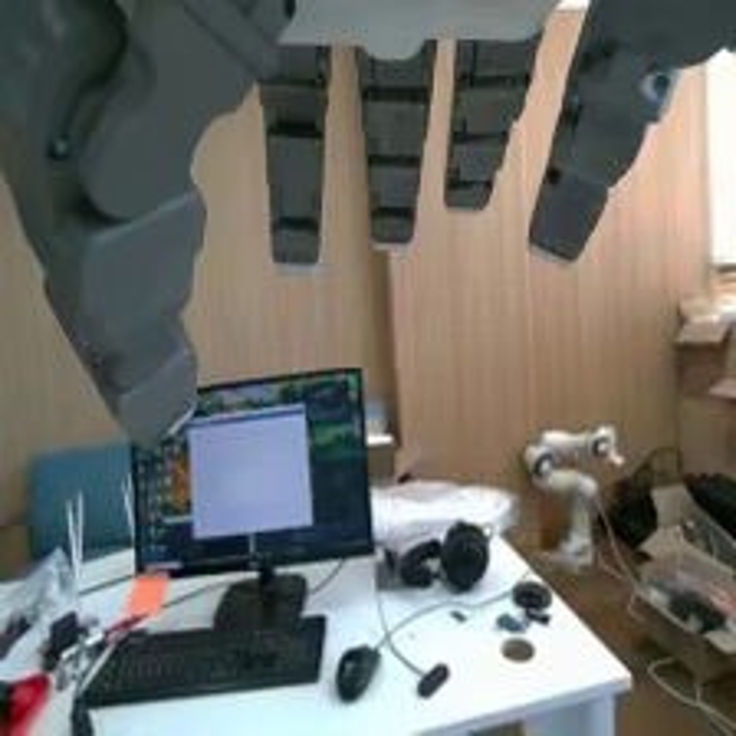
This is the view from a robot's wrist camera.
What does the monitor measure lengthwise?
1) 53.5 cm
2) 96.7 cm
3) 174.7 cm
4) 315.7 cm
Answer: 1
Depth estimate for the monitor, please.
1) 102.4 cm
2) 449.7 cm
3) 214.6 cm
Answer: 1
